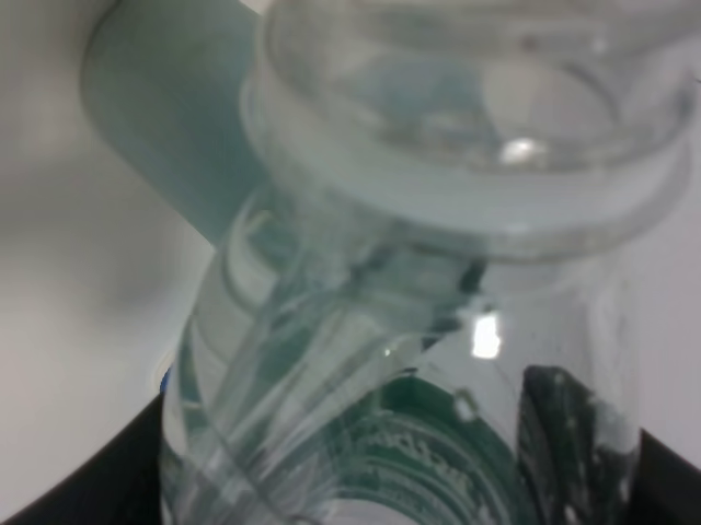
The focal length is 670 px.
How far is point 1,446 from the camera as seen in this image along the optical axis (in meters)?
0.288

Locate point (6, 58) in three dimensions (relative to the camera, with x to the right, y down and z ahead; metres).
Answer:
(-0.104, -0.062, 0.203)

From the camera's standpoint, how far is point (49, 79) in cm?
21.7

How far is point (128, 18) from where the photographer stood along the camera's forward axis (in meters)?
0.211

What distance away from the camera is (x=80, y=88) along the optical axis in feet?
0.739

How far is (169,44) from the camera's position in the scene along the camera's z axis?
210 mm

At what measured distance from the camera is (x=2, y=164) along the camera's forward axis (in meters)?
0.217

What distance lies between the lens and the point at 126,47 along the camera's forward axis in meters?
0.211

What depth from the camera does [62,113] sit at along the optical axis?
22.7cm

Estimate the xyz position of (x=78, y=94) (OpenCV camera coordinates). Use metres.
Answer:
(-0.093, -0.057, 0.227)

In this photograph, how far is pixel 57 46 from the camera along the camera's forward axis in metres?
0.213
